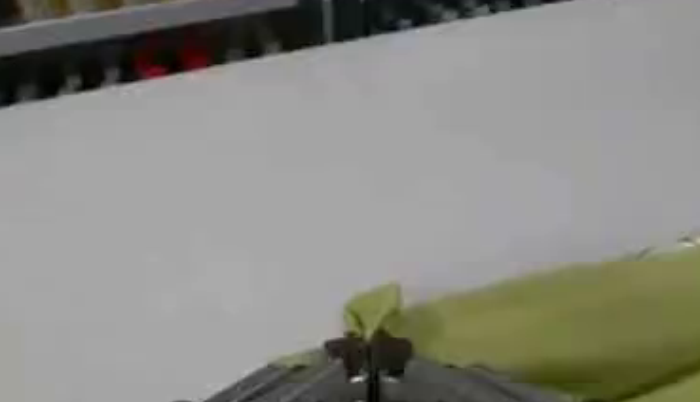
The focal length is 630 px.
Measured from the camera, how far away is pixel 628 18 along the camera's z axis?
568 millimetres

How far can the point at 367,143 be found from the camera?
404 mm

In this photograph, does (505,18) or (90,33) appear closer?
(505,18)

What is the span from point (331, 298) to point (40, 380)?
0.411 feet

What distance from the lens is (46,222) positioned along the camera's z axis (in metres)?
0.347

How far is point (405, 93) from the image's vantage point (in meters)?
0.460

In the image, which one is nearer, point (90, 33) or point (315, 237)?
point (315, 237)

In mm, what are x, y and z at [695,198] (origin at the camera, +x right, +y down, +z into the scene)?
(180, -2, 331)

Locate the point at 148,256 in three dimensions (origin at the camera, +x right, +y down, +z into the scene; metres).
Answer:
(-0.103, 0.028, 0.317)

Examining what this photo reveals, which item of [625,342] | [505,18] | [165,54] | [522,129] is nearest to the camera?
[625,342]

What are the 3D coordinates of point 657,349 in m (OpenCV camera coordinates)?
(0.114, 0.055, 0.236)

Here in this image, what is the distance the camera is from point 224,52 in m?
1.181

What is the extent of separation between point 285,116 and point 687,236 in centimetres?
26.1

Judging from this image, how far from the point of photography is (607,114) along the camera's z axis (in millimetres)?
415

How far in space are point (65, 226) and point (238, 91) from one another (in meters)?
0.184

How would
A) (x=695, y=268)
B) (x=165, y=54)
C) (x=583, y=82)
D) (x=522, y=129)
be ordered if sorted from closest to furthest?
(x=695, y=268), (x=522, y=129), (x=583, y=82), (x=165, y=54)

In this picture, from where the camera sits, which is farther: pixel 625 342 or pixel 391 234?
pixel 391 234

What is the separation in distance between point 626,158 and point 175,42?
93.4 centimetres

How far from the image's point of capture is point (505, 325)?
9.37 inches

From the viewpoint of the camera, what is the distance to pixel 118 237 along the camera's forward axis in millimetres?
331

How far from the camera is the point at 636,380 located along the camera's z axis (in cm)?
23.2

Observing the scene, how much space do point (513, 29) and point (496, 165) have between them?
0.775 feet
